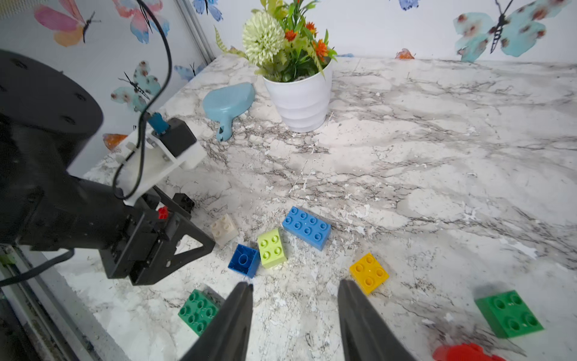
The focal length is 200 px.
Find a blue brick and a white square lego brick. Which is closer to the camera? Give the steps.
Blue brick: at (309, 228), depth ≈ 28.0 cm
White square lego brick: at (223, 228), depth ≈ 31.4 cm
Depths: 28.0 < 31.4
Answer: blue brick
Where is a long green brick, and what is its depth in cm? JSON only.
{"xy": [199, 310], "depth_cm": 25.2}
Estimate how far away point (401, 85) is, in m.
0.442
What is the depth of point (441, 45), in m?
0.447
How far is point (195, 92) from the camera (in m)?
0.613
